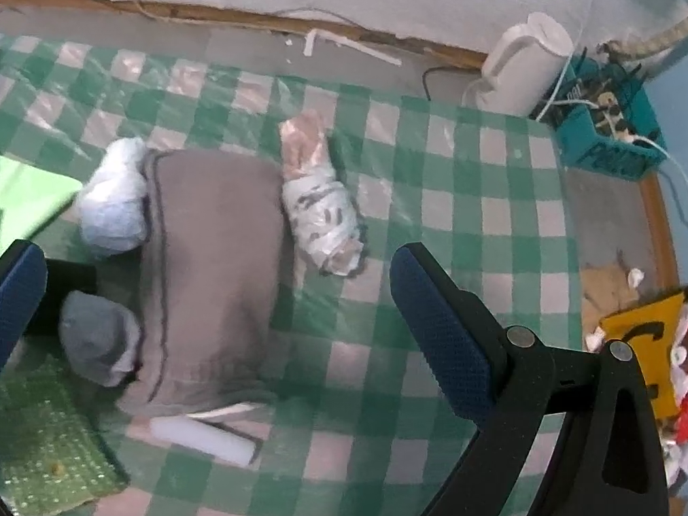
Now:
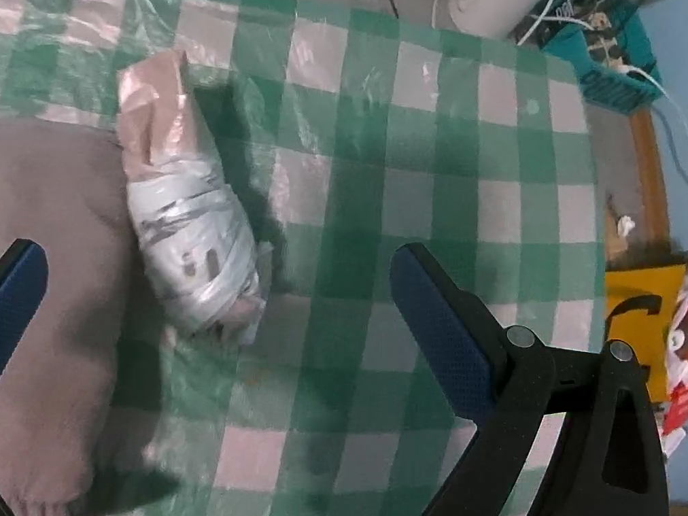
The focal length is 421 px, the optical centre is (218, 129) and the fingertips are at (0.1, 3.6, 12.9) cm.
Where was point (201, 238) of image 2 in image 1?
[333, 202]
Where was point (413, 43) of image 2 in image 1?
[438, 115]
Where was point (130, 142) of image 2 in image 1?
[291, 157]
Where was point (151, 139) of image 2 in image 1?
[302, 156]
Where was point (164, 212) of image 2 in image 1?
[313, 190]
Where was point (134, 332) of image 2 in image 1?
[282, 278]
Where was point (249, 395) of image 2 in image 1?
[347, 320]
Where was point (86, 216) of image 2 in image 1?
[261, 200]
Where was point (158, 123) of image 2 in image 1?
[306, 148]
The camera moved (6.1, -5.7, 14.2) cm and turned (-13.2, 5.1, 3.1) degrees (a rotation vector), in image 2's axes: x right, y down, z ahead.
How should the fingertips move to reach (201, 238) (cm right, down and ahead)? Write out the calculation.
Match in image 1: (333, 202)
Lens distortion: small
Corrected for the turn = (333, 202) rotated by (13.2, -5.1, -3.1) degrees = (293, 99)
Disparity in y = 99 − 238 = -139 px
Pixels from centre = 99 − 129 = -30 px
Depth = (focal length × move down − pixels from centre × move ahead) ÷ disparity = (421 × (-5.7) − (-30) × 14.2) ÷ (-139) = (-2399.7 − (-426)) ÷ (-139) = -1973.7 ÷ (-139) = 14.2 cm
Right of the camera = (x − centre x) × depth ÷ focal length = (201 − 218) × 14.2 ÷ 421 = -0.6 cm
Down from the camera = (y − centre y) × depth ÷ focal length = (238 − 129) × 14.2 ÷ 421 = 3.7 cm
From the fingertips = (right, down, depth) − fingertips = (-0.6, 3.7, 14.2) − (0.1, 3.6, 12.9) = (-0.7, 0.1, 1.3) cm
Between the fingers? maybe
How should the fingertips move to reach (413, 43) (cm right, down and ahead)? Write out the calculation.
Match in image 1: (438, 115)
Lens distortion: too large to triangulate
Depth ≈ 21.9 cm
Right of the camera ≈ 11.2 cm
Down from the camera ≈ -4.9 cm
From the fingertips = (right, down, depth) − fingertips = (11.2, -4.9, 21.9) − (0.1, 3.6, 12.9) = (11.1, -8.5, 9.0) cm
Between the fingers? no
